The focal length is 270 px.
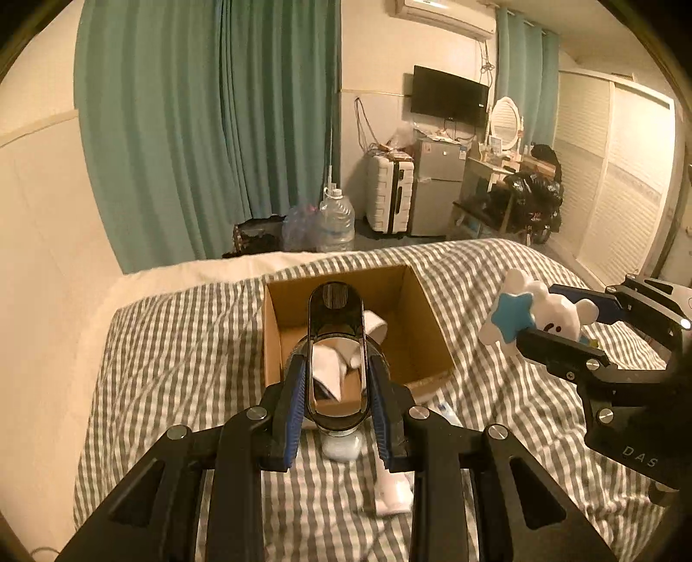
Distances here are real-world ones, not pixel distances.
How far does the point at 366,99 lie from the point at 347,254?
182.0 centimetres

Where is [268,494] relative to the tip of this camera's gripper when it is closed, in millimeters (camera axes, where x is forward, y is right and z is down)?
(101, -75, 187)

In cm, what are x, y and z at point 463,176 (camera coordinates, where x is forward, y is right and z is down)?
(174.7, 98.9, -93.3)

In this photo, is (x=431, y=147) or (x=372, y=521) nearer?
(x=372, y=521)

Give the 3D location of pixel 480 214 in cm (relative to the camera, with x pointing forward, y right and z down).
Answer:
(151.0, 94.9, -54.1)

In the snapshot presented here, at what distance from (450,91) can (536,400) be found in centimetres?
231.6

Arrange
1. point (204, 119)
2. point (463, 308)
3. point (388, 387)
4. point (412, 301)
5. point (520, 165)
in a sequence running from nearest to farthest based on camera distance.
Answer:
point (388, 387) < point (412, 301) < point (463, 308) < point (204, 119) < point (520, 165)

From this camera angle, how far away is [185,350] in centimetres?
39.4

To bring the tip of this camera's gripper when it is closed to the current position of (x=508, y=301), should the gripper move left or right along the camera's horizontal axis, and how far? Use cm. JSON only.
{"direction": "right", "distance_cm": 9.4}

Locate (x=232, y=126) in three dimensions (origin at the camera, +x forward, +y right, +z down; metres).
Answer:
(1.659, -0.809, -1.327)

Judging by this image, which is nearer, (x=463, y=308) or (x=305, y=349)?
(x=305, y=349)

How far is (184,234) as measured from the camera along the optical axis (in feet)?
3.893

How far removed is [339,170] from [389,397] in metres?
2.247

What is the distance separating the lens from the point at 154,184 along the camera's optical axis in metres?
0.859

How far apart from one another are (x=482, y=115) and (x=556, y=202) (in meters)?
1.233

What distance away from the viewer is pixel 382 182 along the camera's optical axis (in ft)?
5.662

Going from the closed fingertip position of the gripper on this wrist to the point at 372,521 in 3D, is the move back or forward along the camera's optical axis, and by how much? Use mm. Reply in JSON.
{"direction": "forward", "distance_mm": 94}

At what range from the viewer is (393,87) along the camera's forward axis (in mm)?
1598

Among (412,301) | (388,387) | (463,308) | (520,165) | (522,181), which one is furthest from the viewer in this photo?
(520,165)

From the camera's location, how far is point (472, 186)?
6.281 ft

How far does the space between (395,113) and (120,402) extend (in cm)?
233.6

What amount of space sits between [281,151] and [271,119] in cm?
29.2

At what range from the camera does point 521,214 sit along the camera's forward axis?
1172mm

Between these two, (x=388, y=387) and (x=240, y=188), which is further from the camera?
(x=240, y=188)

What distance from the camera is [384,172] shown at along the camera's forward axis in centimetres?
167.8

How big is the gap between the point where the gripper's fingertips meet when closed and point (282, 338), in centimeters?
31.5

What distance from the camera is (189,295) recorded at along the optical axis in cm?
49.3
